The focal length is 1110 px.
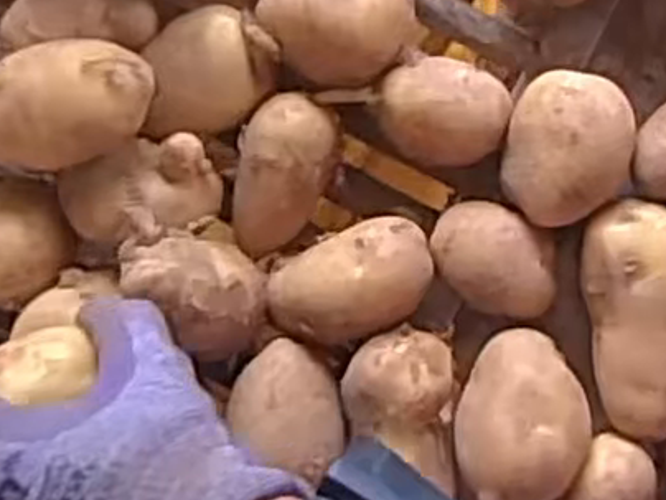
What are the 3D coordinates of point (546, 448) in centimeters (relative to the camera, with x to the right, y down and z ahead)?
(8.4, 7.7, 43.4)

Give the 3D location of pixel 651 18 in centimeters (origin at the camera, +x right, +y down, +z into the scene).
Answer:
(15.1, -11.0, 50.6)

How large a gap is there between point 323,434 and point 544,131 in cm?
15.1

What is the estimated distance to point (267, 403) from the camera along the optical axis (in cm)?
46.7

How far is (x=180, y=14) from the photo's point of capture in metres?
0.514

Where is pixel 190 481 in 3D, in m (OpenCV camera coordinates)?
(-0.041, 0.070, 0.369)

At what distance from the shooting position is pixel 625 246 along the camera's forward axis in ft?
1.479

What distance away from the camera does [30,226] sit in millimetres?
495

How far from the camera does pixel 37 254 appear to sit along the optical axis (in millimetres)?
493

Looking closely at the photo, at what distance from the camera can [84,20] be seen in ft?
1.643

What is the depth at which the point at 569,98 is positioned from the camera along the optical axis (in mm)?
453

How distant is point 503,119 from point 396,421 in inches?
5.22

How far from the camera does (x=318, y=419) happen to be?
0.464 meters

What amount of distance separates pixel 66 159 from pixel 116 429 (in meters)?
0.137

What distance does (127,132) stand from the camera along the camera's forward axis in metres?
0.472
